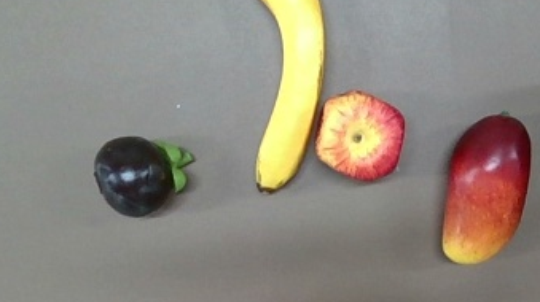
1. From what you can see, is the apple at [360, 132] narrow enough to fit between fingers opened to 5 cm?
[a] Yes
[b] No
b
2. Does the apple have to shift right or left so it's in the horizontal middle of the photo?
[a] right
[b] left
b
